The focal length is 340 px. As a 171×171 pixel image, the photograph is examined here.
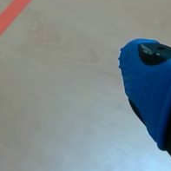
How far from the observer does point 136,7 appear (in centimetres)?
47.9

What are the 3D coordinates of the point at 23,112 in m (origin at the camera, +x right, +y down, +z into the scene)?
(-0.067, 0.029, 0.365)

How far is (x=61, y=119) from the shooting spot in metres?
0.370

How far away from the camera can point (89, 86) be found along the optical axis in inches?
15.69

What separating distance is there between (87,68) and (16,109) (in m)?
0.100

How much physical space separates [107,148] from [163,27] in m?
0.193

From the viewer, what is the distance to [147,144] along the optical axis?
0.377 m

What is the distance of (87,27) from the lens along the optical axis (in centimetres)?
44.3

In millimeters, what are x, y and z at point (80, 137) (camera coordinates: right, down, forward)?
(-7, 53, 365)

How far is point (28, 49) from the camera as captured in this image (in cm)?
40.6

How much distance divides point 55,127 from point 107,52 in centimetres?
12.1

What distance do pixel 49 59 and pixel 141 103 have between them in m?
0.297

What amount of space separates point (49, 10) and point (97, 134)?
0.176m

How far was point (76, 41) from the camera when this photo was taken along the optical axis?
427mm

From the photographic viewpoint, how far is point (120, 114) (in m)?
0.389

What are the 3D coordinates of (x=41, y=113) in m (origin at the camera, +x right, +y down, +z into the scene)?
(-0.047, 0.030, 0.369)

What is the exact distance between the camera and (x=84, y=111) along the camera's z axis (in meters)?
0.381

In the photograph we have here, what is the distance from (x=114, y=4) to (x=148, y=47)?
374 millimetres
